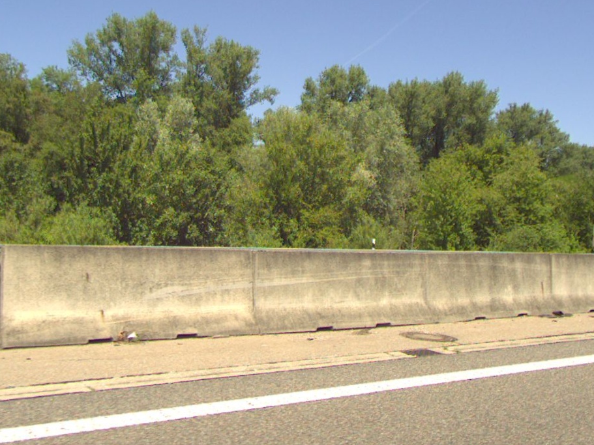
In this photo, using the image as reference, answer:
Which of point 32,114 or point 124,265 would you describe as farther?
point 32,114

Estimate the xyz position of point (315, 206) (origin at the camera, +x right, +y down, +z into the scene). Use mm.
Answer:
(1097, -1024, 42316)

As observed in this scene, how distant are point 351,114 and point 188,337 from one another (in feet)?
151

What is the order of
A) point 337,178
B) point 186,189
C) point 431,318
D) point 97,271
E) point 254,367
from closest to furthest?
point 254,367, point 97,271, point 431,318, point 186,189, point 337,178

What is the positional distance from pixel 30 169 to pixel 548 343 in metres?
30.1

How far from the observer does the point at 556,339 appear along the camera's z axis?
9.71 metres

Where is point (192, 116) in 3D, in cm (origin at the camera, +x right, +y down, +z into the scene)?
(-758, -728, 4564)

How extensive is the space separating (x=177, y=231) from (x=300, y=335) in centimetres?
2222

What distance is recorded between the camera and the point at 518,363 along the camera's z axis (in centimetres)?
779

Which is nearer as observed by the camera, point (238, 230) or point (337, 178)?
point (238, 230)

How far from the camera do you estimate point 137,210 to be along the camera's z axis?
34.4m

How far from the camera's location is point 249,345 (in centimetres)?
813

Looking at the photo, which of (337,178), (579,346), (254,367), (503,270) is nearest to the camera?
(254,367)

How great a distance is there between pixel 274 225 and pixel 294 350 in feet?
101

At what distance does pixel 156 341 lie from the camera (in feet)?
25.9

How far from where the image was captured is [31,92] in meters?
73.0

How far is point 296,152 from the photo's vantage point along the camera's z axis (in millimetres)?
43346

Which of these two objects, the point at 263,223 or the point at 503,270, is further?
the point at 263,223

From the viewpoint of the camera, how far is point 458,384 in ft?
21.5

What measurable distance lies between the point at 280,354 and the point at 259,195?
105 ft

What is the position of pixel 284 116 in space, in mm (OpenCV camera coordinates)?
(-923, -6820, 43551)

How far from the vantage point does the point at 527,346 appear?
888 cm

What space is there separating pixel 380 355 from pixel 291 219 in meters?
30.1
